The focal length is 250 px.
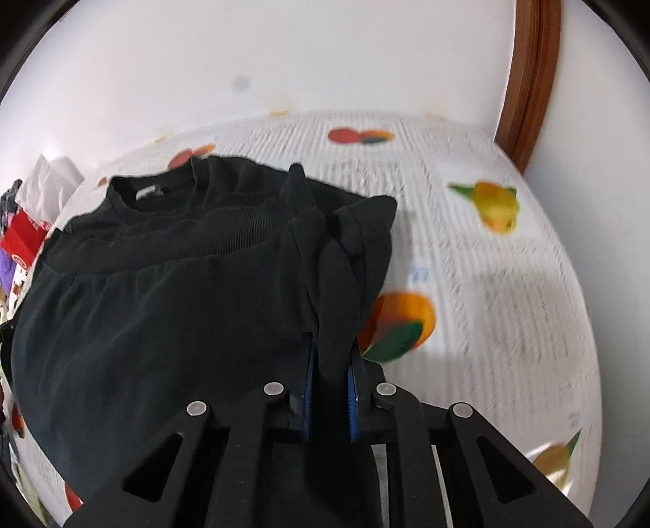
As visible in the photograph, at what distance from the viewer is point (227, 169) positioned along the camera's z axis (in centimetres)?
21.2

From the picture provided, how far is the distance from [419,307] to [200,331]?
134 mm

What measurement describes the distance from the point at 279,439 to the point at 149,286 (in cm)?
14.4

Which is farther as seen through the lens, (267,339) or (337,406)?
(267,339)

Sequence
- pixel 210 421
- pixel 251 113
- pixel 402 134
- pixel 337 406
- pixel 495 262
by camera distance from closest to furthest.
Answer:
pixel 210 421 → pixel 337 406 → pixel 495 262 → pixel 402 134 → pixel 251 113

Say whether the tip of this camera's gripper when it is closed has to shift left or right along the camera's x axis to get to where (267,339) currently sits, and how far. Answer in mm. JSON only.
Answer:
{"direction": "left", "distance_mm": 34}

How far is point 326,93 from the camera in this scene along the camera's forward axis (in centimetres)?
31.2

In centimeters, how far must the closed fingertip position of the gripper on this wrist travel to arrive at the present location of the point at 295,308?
2.7

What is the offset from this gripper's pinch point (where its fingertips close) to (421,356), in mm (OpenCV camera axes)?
(53, 11, 5)

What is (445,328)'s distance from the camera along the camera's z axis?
0.142 m

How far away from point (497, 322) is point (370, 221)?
109 millimetres

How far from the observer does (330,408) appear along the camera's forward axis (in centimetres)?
9.5

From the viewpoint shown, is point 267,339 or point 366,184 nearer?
point 267,339

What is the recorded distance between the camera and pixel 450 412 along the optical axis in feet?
0.206

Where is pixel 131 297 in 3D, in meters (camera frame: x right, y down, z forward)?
(-0.153, 0.017, 0.149)

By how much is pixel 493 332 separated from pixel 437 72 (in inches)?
14.39

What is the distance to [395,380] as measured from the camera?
0.129m

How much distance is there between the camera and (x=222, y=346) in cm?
13.0

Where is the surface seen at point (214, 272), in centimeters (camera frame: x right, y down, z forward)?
(-7.1, -0.2, 14.5)

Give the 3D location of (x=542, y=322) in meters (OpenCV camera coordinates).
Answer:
(0.157, 0.035, 0.132)

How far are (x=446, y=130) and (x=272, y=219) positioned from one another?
287 mm

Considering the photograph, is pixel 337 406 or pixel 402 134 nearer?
pixel 337 406

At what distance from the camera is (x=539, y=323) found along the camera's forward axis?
0.435ft

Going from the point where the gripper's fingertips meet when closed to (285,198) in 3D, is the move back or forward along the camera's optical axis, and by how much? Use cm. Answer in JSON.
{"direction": "forward", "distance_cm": 4.5}

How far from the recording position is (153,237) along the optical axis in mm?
174

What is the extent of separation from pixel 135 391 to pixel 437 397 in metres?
0.186

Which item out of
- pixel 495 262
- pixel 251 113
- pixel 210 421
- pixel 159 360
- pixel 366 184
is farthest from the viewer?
pixel 251 113
